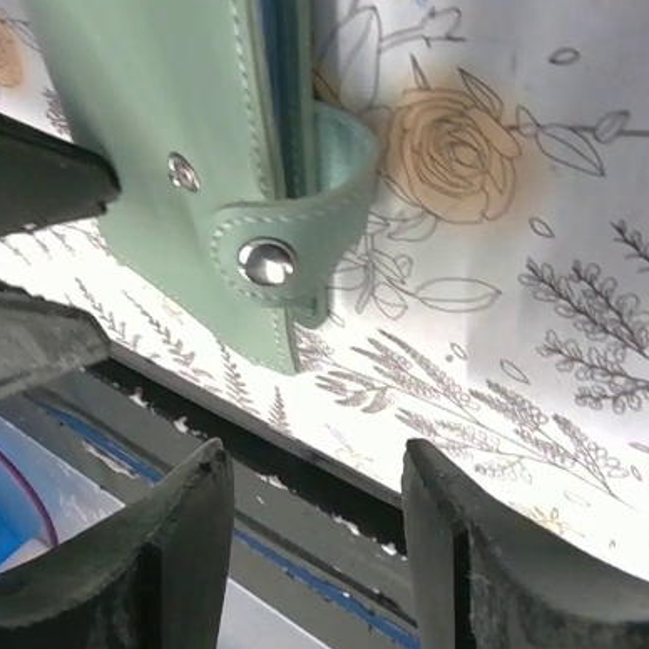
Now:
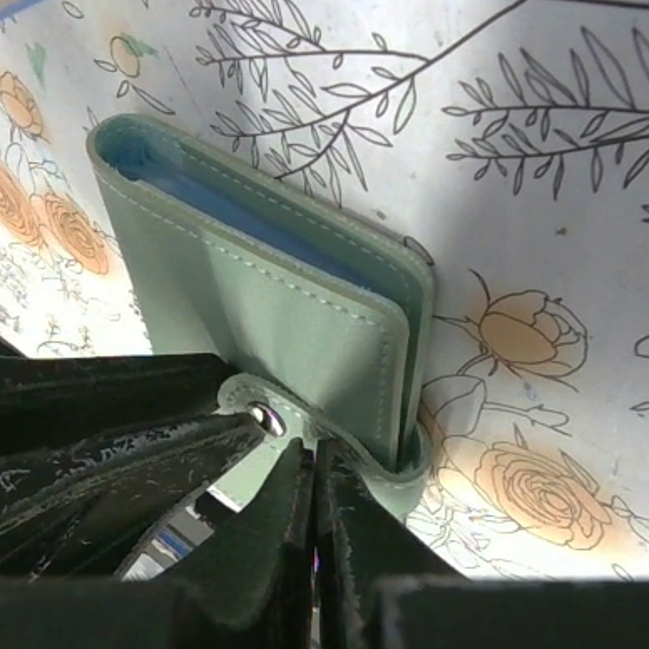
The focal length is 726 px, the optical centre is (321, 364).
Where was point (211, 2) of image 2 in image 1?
out of view
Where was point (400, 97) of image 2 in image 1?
out of view
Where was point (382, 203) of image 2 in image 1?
out of view
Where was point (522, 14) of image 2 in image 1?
out of view
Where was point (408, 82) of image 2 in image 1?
out of view
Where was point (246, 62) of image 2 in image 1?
out of view
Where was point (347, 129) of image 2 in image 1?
out of view
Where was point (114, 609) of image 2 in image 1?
on the gripper
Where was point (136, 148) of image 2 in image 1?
out of view
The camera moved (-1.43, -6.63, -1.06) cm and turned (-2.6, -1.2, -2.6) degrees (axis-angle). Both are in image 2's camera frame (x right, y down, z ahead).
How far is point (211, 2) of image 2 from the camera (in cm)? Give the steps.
Same point in image 1: out of view, so can't triangulate
Depth by eye ≈ 11.2 cm
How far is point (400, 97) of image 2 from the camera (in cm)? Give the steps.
Same point in image 1: out of view, so can't triangulate
Depth by eye ≈ 10.0 cm
